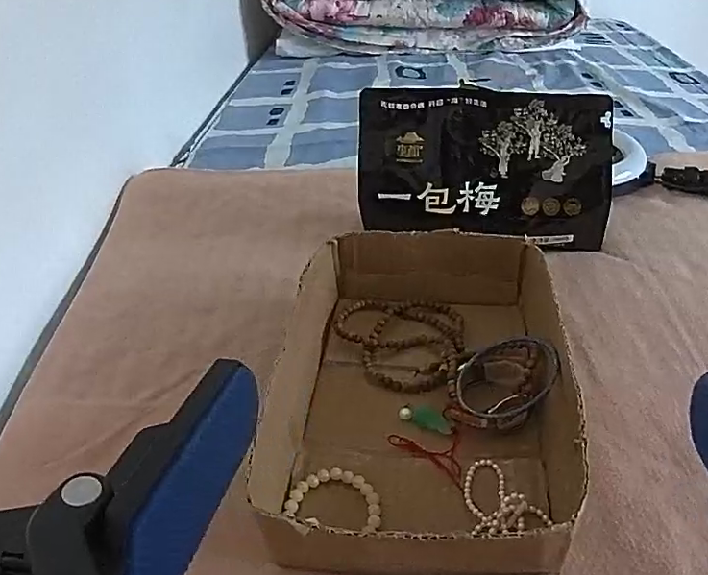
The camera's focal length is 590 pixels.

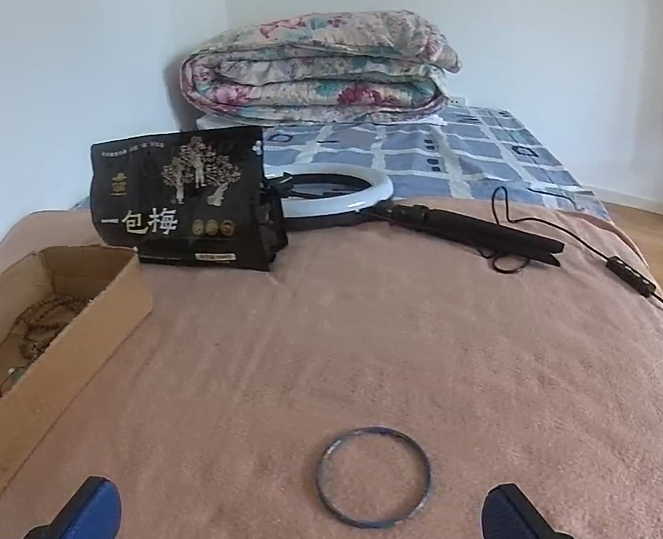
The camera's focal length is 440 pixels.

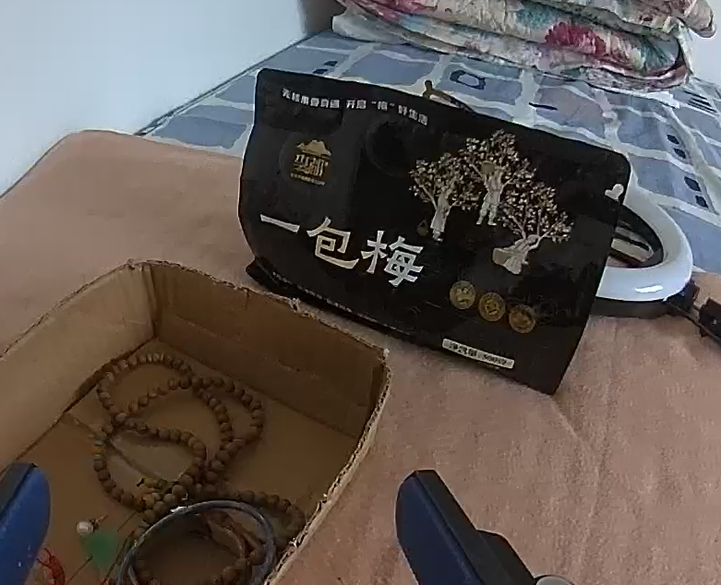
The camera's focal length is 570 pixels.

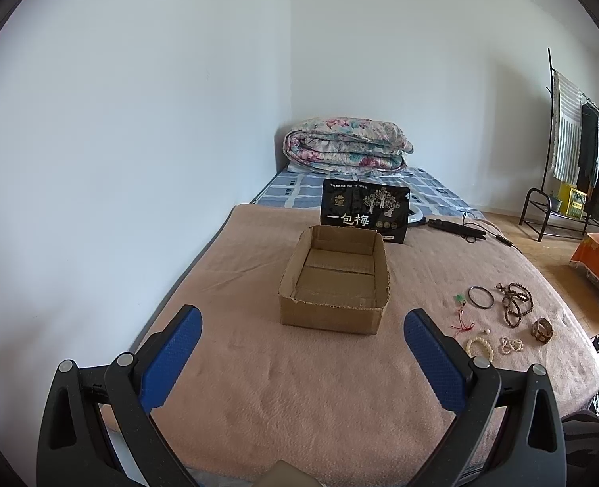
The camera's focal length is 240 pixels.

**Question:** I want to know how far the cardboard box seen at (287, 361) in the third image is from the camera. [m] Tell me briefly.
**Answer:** About 0.307 metres from the camera.

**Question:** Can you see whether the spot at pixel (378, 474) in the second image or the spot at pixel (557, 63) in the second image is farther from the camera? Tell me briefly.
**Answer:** the spot at pixel (557, 63) in the second image

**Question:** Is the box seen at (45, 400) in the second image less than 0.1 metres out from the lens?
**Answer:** no

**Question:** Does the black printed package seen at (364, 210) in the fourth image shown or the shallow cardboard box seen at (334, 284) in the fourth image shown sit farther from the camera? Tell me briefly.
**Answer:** My answer is the black printed package.

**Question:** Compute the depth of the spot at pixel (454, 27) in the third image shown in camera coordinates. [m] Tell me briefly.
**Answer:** Around 0.979 metres.

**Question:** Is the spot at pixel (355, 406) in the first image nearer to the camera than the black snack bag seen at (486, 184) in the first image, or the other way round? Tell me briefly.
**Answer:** the spot at pixel (355, 406) in the first image

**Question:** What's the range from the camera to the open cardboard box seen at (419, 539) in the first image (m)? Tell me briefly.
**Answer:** Maybe 0.261 metres.

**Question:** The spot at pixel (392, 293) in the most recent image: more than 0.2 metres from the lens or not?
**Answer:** yes

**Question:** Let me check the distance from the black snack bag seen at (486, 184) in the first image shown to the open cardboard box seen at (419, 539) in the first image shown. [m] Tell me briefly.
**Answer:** Around 0.357 metres, point to point.

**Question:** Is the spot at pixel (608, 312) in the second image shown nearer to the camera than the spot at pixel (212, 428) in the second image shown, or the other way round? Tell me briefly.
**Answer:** The spot at pixel (212, 428) in the second image shown, it seems.

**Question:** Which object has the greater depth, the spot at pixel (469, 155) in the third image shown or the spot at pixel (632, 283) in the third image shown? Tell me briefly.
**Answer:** The spot at pixel (632, 283) in the third image shown is the farther one.

